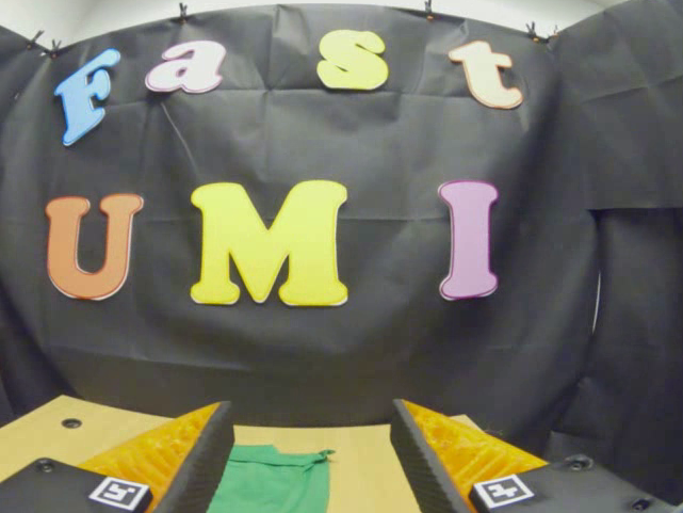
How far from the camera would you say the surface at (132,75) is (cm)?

about 73.4 centimeters

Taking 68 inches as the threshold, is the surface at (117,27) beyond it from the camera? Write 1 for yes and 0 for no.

0

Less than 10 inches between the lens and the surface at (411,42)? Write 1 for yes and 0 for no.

0

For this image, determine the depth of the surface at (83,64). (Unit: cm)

about 71.1 centimeters

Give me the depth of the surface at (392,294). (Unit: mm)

about 750 millimeters

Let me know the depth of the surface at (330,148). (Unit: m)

about 0.784 meters

